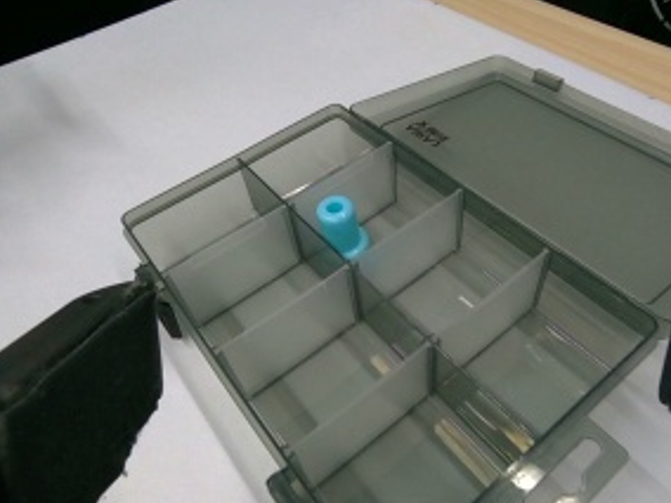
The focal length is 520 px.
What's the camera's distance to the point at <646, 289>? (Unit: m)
0.226 metres.
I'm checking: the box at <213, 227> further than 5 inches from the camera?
Yes.
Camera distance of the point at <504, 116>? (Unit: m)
0.317 metres.
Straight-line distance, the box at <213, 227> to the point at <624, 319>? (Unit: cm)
20.1 centimetres.
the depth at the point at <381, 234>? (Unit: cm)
27.3 centimetres.
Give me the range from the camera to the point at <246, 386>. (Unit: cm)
21.4 centimetres.
